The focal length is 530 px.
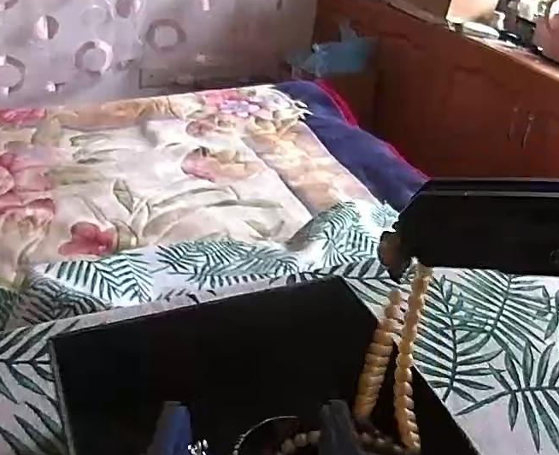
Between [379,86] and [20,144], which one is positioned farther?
[379,86]

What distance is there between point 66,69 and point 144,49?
31.1cm

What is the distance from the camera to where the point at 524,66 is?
4.400ft

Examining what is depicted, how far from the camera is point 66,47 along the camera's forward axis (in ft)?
5.767

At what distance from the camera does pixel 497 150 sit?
148.4 cm

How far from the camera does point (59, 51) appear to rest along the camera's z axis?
175.2 cm

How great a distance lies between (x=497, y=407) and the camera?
25.0 centimetres

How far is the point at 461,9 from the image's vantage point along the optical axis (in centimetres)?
156.9

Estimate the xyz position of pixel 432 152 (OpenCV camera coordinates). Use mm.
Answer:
(519, -261, 1734)

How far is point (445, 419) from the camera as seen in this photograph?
173 millimetres

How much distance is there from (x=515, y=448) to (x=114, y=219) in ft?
2.439

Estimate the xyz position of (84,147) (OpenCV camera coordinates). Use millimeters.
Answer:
(-416, -179, 1070)

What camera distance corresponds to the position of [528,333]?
0.993ft

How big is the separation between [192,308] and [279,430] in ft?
0.212

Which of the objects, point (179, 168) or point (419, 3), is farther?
point (419, 3)

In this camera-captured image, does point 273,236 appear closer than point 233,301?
No

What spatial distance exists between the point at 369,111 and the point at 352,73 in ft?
0.533

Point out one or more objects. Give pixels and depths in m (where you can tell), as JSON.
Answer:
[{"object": "cream bead necklace", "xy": [392, 363]}, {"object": "black jewelry box", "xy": [256, 352], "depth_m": 0.220}]
